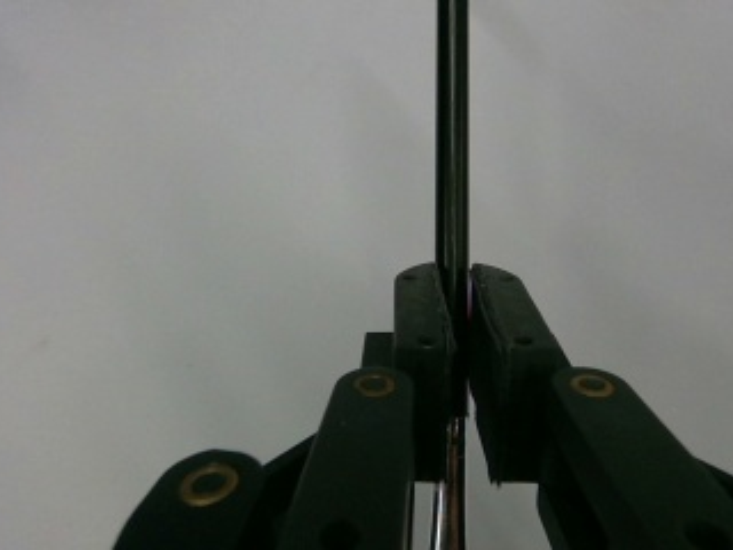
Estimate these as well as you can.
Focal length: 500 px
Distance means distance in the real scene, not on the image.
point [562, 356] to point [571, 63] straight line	14.3 centimetres
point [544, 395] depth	7.2 centimetres
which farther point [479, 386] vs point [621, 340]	point [621, 340]
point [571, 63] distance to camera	17.4 centimetres
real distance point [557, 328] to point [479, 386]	8.3 centimetres
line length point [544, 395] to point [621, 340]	9.7 centimetres
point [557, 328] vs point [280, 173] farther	point [280, 173]
